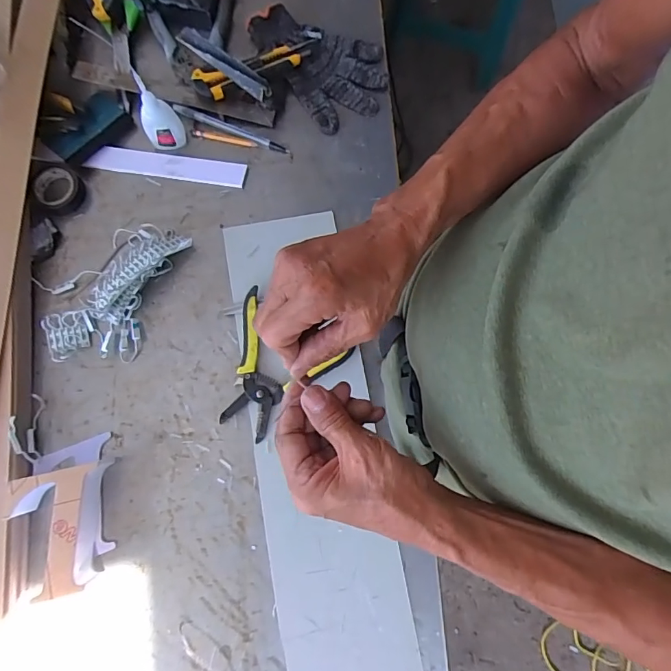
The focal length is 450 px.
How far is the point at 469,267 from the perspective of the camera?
317mm

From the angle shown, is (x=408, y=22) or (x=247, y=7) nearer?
(x=247, y=7)

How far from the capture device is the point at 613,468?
25.3 centimetres

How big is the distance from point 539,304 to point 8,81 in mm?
624

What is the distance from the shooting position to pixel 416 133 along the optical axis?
1411mm

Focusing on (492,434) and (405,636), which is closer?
(492,434)

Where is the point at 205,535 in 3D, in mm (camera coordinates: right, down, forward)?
(-142, 218, 493)

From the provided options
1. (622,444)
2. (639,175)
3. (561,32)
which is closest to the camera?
(639,175)

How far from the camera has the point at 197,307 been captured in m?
0.540

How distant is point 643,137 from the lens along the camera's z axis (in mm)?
210

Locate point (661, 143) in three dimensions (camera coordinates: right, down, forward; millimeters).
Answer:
(144, -85, 200)

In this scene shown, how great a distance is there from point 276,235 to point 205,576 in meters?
0.392

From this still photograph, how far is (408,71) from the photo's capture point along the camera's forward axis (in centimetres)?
134.6

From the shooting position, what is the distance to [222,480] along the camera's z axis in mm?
506

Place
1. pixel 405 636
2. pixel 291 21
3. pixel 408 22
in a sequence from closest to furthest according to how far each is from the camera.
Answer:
pixel 405 636 → pixel 291 21 → pixel 408 22

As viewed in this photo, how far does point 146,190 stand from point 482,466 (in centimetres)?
50.1

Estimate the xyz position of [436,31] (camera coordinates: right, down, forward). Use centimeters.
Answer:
(29.7, -89.3, 132.8)

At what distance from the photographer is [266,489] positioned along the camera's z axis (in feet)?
1.651

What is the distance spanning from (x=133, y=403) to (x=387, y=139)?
0.456 m

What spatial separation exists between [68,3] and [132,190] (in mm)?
281

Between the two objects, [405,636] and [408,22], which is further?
[408,22]

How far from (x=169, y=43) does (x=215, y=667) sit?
0.735 meters

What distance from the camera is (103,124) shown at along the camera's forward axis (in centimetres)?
56.9
